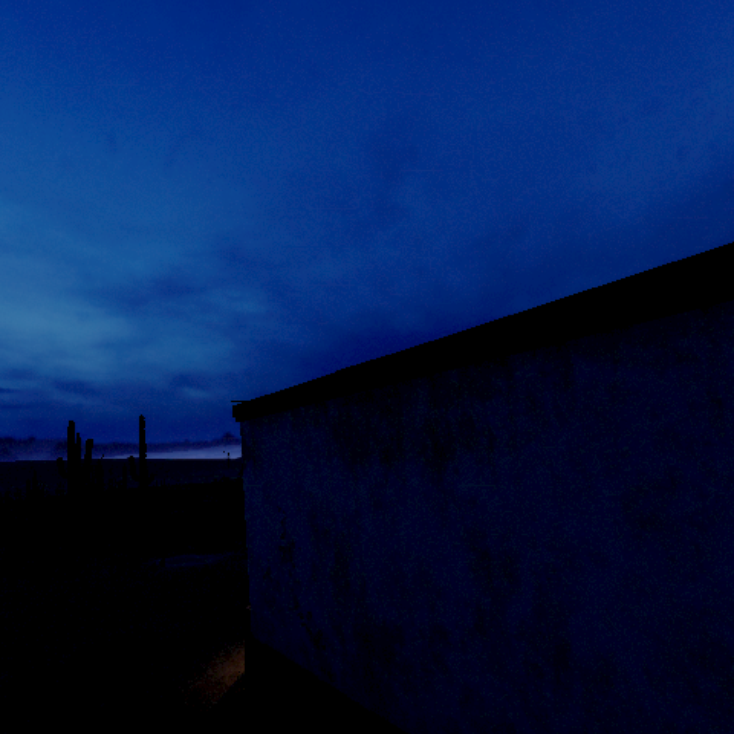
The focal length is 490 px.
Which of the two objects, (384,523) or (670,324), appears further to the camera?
(384,523)

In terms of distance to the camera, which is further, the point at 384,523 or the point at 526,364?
the point at 384,523

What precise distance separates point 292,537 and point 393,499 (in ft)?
7.04

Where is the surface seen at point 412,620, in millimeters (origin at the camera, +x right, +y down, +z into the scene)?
(408, 2283, 4278)

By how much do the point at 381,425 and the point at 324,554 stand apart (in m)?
1.84

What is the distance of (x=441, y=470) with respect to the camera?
4.08 meters

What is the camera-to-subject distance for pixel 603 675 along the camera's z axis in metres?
2.93

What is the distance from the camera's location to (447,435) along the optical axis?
13.3ft

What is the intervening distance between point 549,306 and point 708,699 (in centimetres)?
232

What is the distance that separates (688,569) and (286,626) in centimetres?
502

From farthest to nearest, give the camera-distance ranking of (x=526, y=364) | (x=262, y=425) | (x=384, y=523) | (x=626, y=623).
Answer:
1. (x=262, y=425)
2. (x=384, y=523)
3. (x=526, y=364)
4. (x=626, y=623)

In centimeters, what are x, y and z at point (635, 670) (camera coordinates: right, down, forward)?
(156, 177, 279)

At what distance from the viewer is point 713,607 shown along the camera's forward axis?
2511mm

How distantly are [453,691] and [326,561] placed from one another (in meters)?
2.00

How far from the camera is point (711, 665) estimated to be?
250 centimetres

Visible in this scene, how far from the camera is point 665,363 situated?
2762mm

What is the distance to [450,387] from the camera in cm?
403

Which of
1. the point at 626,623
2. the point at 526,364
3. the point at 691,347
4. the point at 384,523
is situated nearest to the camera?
the point at 691,347

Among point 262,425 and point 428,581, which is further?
point 262,425

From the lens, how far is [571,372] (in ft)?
10.5

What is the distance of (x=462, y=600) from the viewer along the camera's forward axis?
3829 mm

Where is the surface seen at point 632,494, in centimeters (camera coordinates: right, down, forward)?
(155, 76, 286)

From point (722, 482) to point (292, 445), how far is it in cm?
457
